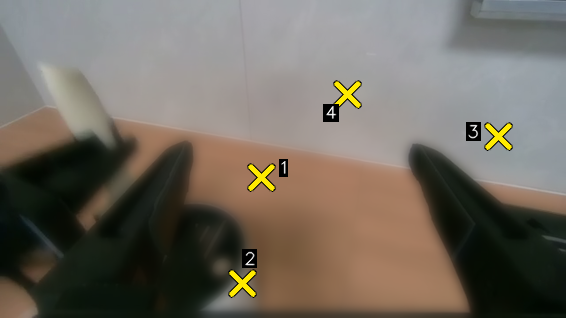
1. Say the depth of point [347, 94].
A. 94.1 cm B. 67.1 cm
B.
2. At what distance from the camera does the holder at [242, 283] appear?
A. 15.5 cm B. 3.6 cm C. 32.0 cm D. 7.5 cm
C.
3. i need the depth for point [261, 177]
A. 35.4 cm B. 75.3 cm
B.
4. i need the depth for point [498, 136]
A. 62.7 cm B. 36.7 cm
A.
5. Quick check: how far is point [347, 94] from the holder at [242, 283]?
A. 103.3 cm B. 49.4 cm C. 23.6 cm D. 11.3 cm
B.
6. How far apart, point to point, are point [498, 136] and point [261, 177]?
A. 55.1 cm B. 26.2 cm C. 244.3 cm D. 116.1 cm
A.
